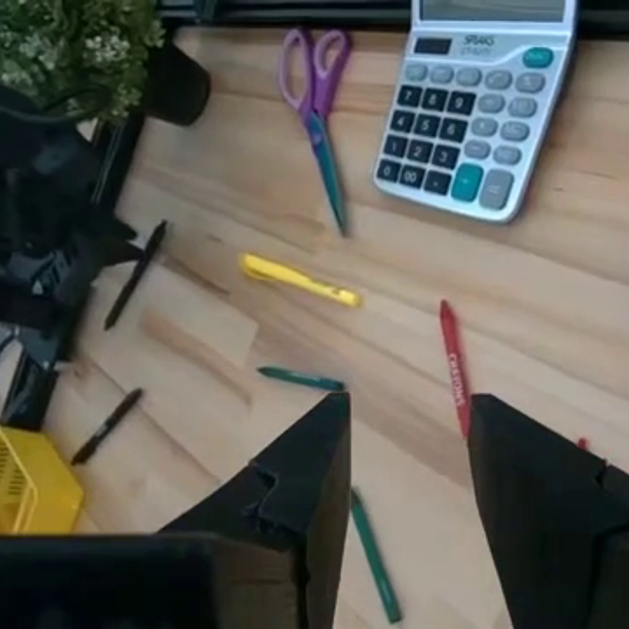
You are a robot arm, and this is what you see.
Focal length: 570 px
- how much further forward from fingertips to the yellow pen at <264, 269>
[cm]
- 35.5 cm
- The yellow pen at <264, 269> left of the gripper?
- Yes
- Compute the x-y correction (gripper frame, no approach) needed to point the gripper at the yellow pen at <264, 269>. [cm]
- Left 9.1 cm; down 7.1 cm
